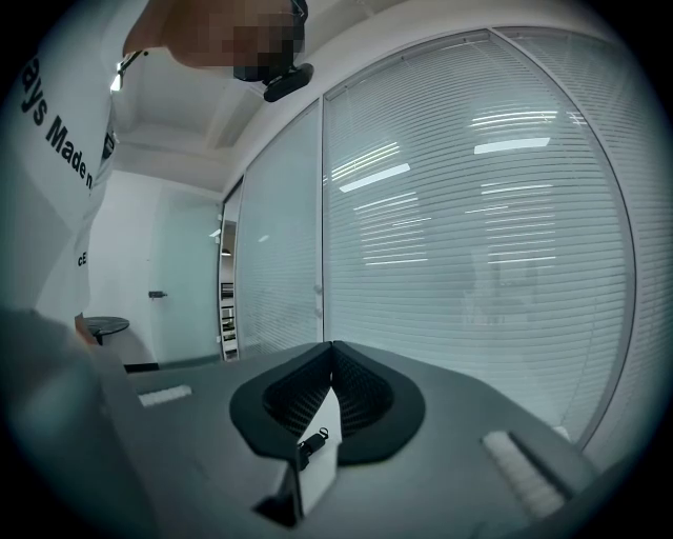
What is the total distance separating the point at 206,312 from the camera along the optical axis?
2.162 meters

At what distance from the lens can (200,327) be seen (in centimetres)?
203.5

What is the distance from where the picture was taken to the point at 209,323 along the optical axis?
2175 mm

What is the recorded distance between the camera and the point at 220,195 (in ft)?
7.773

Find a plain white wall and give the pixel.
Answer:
(124, 237)

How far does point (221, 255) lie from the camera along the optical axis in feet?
7.888

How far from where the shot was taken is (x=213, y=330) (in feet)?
7.280

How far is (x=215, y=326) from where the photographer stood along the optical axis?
88.12 inches

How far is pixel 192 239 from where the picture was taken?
2042mm
